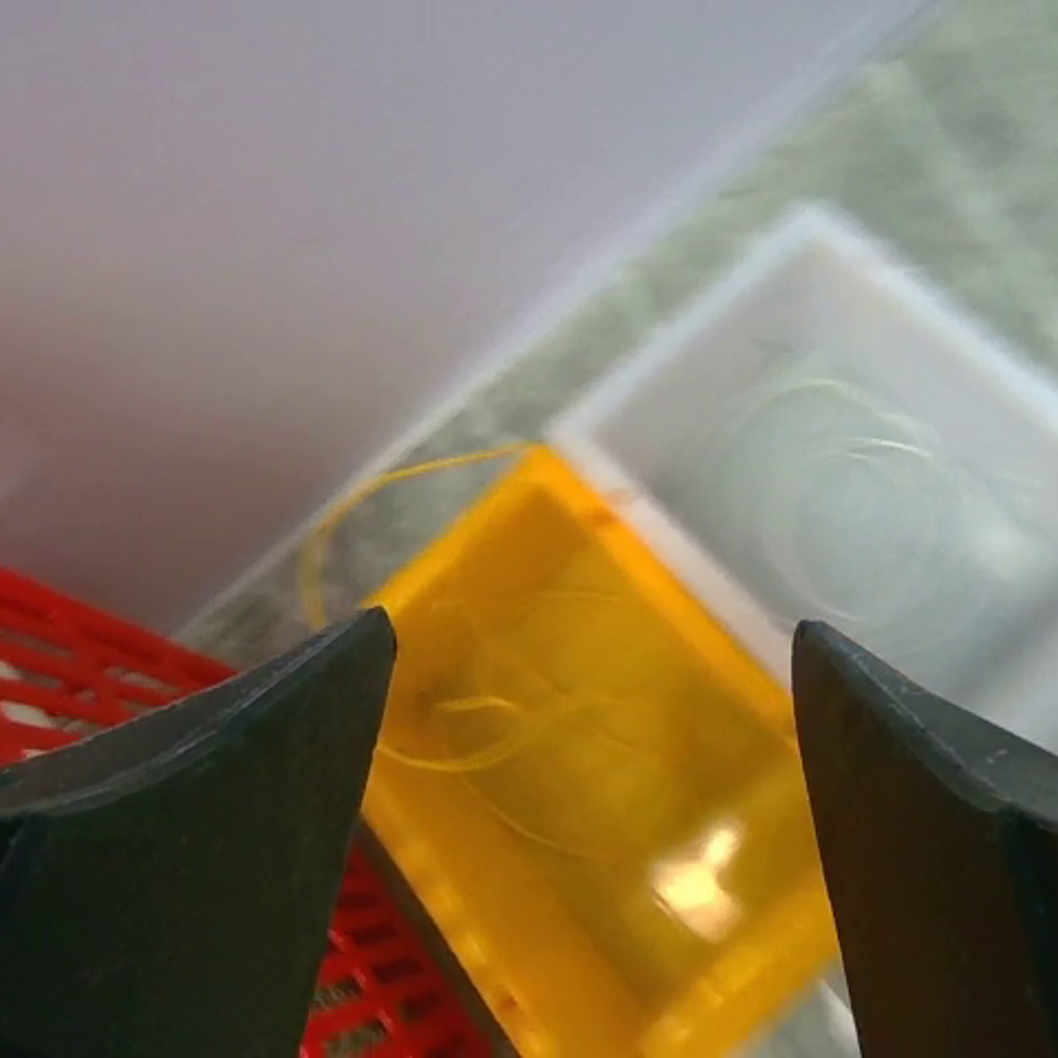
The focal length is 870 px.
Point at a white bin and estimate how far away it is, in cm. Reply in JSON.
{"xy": [834, 452], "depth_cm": 33.6}
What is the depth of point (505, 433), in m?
0.38
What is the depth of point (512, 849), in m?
0.32
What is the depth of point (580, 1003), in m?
0.26
